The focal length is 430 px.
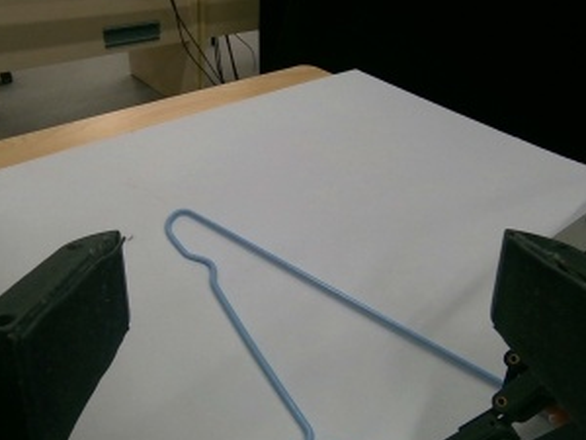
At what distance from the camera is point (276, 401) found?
245 mm

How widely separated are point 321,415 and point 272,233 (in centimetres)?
15.8

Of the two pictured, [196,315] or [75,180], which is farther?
[75,180]

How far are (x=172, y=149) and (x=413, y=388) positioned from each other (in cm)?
32.3

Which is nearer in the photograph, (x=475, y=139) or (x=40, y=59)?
(x=475, y=139)

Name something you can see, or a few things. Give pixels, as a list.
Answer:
- hanger (340, 294)

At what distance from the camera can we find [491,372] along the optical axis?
280 millimetres

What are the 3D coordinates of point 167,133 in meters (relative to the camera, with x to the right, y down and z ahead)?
(-0.142, -0.096, 0.469)

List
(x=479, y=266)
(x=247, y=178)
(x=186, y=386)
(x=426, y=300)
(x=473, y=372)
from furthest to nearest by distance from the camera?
(x=247, y=178)
(x=479, y=266)
(x=426, y=300)
(x=473, y=372)
(x=186, y=386)

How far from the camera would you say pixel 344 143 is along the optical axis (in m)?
0.497

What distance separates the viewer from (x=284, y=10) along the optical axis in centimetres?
135.3

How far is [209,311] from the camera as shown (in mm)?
288

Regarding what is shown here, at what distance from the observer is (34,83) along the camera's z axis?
1.820 m

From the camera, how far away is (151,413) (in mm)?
229

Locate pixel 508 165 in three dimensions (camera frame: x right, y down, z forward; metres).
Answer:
(0.246, -0.063, 0.501)

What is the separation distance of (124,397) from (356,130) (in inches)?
15.77

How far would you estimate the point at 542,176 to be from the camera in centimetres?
48.8

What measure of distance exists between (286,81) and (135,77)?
62.18 inches
